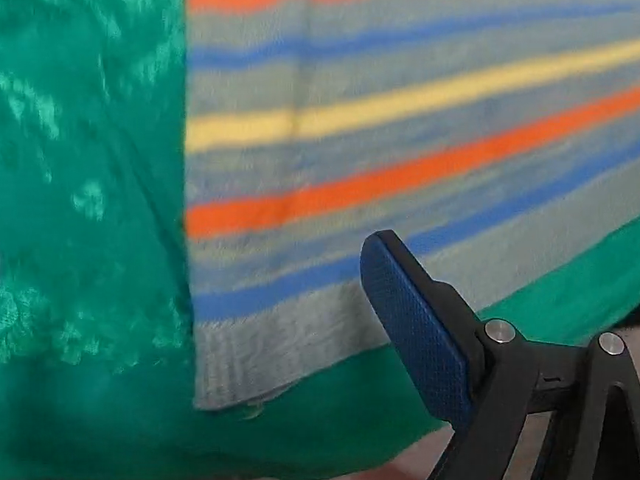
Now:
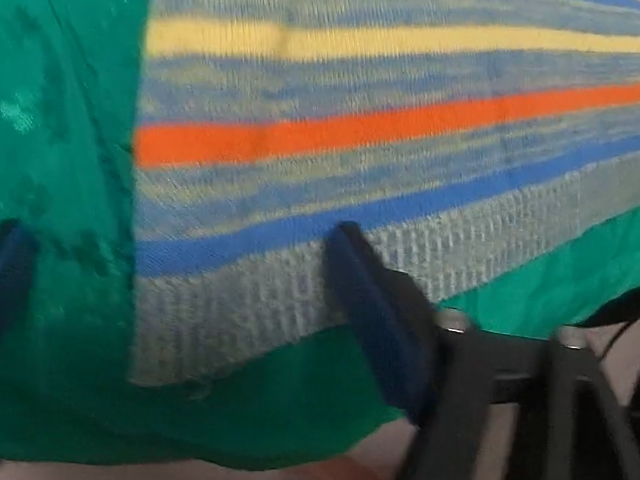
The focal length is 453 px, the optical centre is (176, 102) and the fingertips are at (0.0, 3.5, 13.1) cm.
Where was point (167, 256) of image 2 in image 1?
[217, 305]
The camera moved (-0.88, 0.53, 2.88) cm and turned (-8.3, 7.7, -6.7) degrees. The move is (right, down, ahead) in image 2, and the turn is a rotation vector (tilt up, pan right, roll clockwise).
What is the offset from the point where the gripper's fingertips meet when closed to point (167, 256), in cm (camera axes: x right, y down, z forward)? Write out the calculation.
Match in image 1: (217, 305)
Lens distortion: too large to triangulate
Depth by eye ~ 10.2 cm
Right of the camera = (x - centre x) * depth / focal length = (167 - 176) * 10.2 / 453 = -0.2 cm
Down from the camera = (y - centre y) * depth / focal length = (256 - 102) * 10.2 / 453 = 3.5 cm
Offset = (right, down, depth) - fingertips = (-0.2, 3.5, 10.2) - (0.0, 3.5, 13.1) = (-0.2, 0.0, -2.9) cm
Is that point where the fingertips would close? maybe
